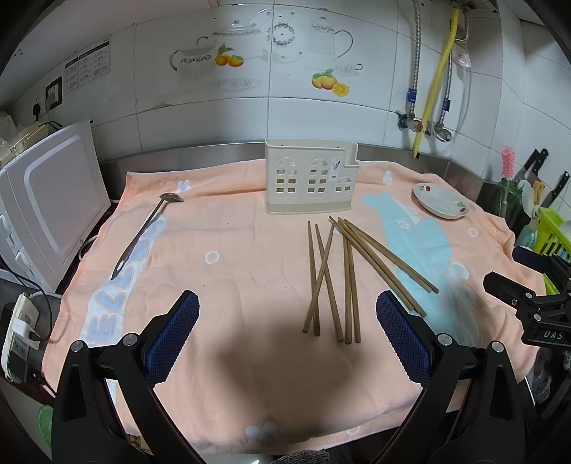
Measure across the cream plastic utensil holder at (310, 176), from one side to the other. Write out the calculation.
Actual span ~ 15.5 cm
Edge pixels: (312, 139), (312, 212)
Apparent span = 212 - 139 = 73 px
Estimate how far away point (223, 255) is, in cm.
34.2
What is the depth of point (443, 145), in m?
0.581
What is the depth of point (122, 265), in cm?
29.6
